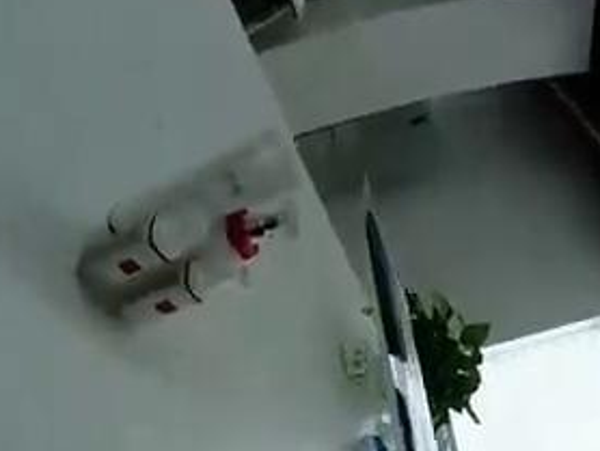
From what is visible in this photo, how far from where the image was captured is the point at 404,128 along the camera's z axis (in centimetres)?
364.0

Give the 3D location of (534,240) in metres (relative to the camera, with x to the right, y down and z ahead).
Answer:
(1.499, 0.063, 2.677)

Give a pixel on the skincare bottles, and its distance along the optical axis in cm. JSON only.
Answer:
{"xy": [175, 255], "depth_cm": 32.7}

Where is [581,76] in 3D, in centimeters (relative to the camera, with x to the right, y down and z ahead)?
(215.8, -133.1, 307.1)

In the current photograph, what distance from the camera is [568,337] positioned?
226.6 cm

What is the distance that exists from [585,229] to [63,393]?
3091 mm

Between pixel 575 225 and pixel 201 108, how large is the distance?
277.2cm

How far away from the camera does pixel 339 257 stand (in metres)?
1.48

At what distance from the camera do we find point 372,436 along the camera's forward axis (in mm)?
925

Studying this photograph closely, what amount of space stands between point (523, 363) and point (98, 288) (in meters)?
2.51

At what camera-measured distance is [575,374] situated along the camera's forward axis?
2.13 metres

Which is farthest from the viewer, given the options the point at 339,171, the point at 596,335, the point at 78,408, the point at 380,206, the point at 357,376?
the point at 339,171

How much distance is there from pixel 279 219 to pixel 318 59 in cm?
254.3

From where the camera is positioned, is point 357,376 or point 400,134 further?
point 400,134

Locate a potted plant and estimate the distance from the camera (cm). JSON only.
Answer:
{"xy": [450, 352], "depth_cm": 105.4}

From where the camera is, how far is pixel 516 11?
2.38 meters

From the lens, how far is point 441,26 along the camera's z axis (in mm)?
2513

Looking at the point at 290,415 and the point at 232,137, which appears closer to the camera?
the point at 290,415

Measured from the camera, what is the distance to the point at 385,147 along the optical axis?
357.3cm
